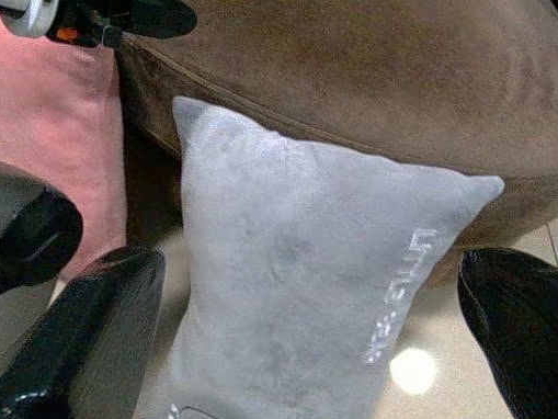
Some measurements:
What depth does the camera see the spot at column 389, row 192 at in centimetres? 34.9 cm
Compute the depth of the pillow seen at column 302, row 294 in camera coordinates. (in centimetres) 37.1 cm
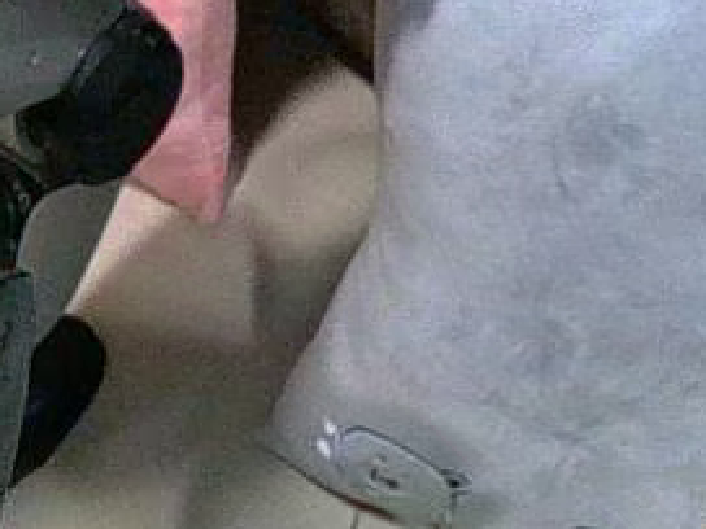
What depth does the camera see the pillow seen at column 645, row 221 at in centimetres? 43.2 cm
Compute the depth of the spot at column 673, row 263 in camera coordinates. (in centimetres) 44.2 cm
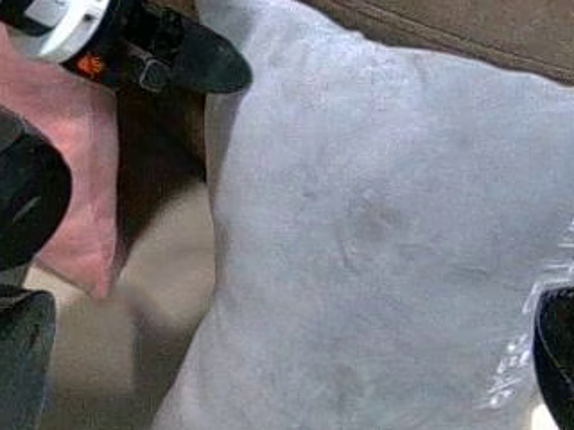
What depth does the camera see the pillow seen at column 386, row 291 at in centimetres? 38.6 cm
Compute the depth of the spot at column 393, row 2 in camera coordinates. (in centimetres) 39.2 cm
